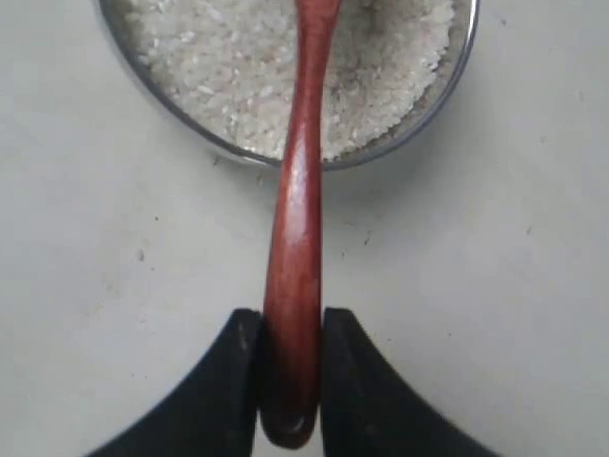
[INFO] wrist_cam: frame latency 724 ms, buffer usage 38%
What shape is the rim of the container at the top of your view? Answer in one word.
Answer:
Round
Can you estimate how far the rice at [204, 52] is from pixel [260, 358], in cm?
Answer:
About 10.3 cm
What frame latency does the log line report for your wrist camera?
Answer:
The log line reports a frame latency of 724 ms.
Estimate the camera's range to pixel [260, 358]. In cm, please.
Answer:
About 10.4 cm
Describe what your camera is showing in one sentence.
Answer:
A glossy reddish-brown utensil handle is between two dark gripper fingers, with its far end over a round container of white, rice-like grains on a pale surface.
